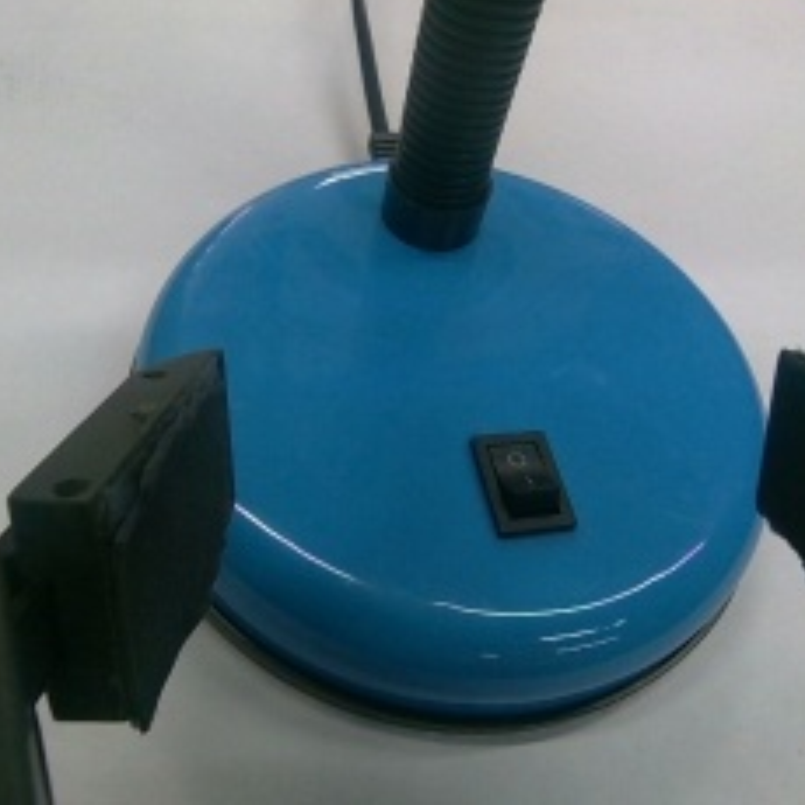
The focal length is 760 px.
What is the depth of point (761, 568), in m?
0.171
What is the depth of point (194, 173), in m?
0.224
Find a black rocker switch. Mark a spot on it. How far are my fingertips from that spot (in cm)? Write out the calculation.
Where the fingertips would meet: pixel (488, 398), depth ≈ 11.2 cm
Black rocker switch: pixel (523, 484), depth ≈ 14.2 cm
Ahead = object depth − fingertip depth = 14.2 − 11.2 = 3.0 cm
Right of the fingertips ≈ 0.9 cm
Down from the fingertips ≈ 1.7 cm
Total distance = √(ahead² + right² + down²) = √(3.0² + 0.9² + 1.7²) = 3.6 cm
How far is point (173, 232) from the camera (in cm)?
20.8
